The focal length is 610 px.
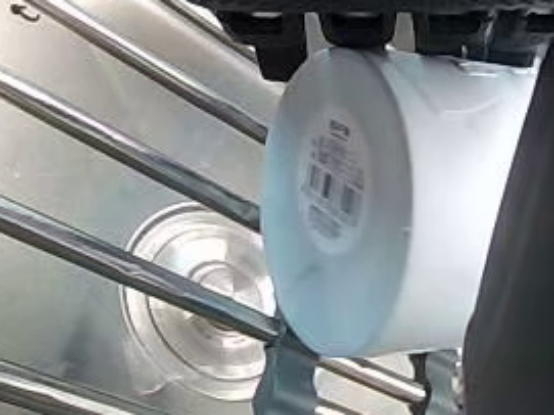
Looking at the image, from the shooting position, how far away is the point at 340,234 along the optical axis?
0.386 feet

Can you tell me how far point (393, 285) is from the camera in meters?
0.103

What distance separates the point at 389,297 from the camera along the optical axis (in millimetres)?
104

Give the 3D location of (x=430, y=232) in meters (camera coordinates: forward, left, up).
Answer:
(0.097, -0.025, -0.004)

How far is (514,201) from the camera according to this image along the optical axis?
0.189ft

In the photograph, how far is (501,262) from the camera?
2.35 inches

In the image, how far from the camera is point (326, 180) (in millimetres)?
122

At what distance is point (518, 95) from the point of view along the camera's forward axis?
10.3cm

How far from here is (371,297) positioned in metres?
0.108

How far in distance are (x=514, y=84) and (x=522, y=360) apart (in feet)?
0.212

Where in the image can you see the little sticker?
(344, 182)

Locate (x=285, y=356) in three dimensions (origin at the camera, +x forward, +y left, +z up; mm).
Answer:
(189, -4, -45)
